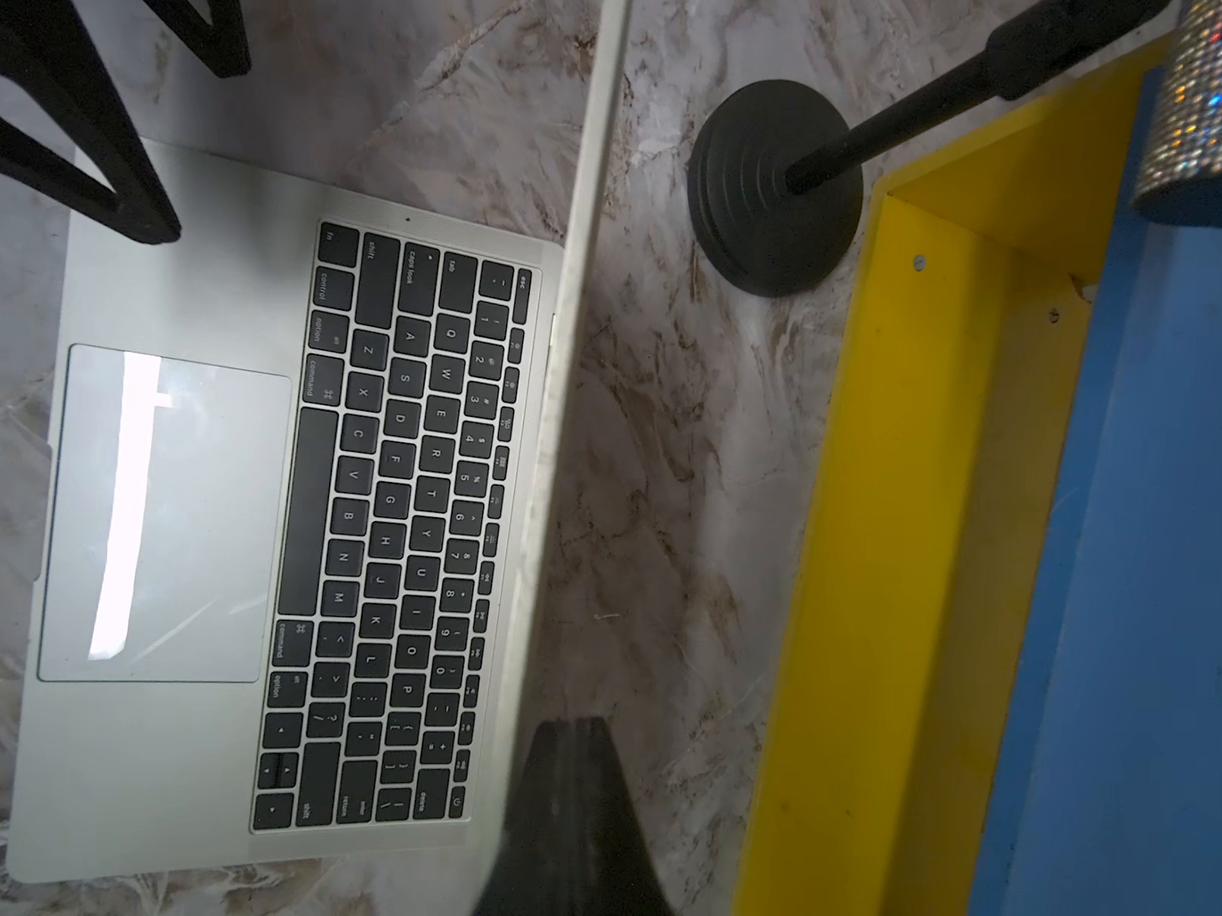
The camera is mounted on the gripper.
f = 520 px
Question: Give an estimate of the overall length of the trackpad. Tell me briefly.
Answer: About 139 mm.

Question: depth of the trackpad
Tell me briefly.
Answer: Roughly 235 mm from the viewpoint.

